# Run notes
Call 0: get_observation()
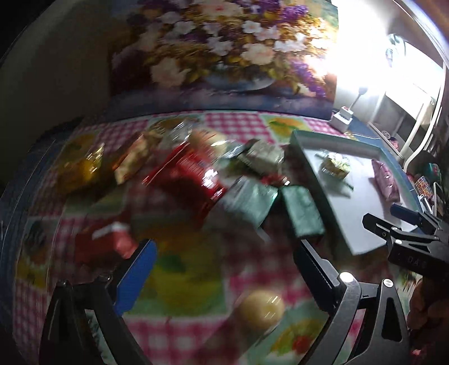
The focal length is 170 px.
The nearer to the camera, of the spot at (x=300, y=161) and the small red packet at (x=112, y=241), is the small red packet at (x=112, y=241).
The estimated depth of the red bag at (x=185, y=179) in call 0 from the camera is 17 cm.
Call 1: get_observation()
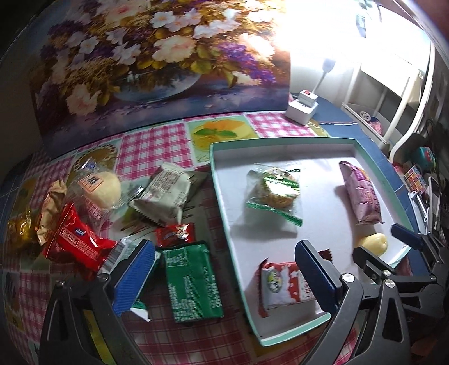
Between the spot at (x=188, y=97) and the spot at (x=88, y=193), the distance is 24 cm.
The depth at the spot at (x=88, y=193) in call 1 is 15 cm.
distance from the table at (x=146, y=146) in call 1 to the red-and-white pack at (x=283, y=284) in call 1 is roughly 27 cm
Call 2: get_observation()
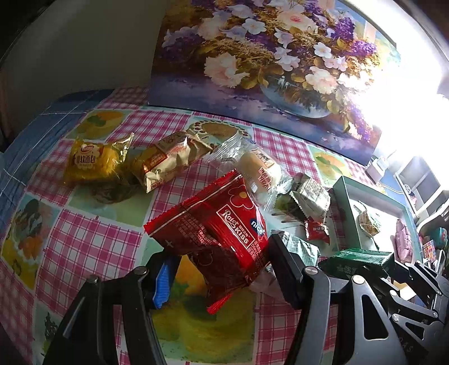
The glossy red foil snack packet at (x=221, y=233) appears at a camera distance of 9 cm.
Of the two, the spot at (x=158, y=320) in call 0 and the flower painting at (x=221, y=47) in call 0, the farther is the flower painting at (x=221, y=47) in call 0.
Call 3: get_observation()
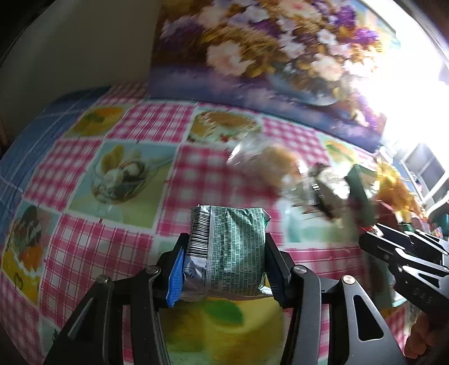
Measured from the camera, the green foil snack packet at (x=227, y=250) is 10 cm away.
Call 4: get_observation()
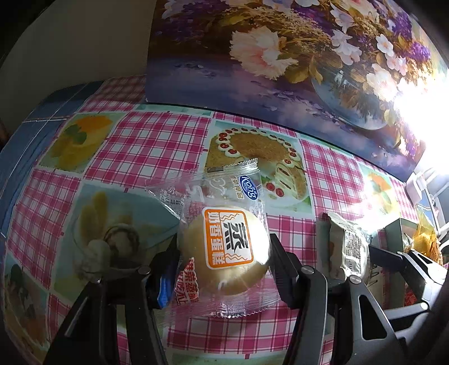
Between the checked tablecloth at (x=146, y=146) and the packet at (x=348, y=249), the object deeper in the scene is the checked tablecloth.
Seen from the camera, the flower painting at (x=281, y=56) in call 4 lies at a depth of 16 cm.
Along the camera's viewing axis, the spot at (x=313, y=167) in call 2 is 29 cm out.
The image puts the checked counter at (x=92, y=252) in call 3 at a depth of 12 cm.
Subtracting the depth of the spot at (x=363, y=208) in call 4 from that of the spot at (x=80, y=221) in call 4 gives -6 cm.
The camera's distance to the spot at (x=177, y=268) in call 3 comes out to 8 cm.
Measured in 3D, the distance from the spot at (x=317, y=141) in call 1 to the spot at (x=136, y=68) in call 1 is 35 cm.
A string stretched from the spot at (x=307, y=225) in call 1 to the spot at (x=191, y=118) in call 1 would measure 28 cm.
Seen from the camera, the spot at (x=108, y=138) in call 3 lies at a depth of 21 cm.
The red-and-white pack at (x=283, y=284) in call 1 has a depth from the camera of 13 cm.
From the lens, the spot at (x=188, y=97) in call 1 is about 29 cm away.
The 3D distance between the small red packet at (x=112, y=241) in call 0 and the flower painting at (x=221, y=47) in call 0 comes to 40 cm.
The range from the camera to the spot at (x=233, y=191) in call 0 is 19 cm.
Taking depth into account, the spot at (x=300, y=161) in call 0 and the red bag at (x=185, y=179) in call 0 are 19 cm apart.
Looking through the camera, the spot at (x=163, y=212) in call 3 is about 16 cm away.
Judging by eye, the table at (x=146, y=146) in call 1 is 26 cm from the camera.
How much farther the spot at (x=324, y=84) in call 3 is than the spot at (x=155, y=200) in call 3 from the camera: 9 cm.
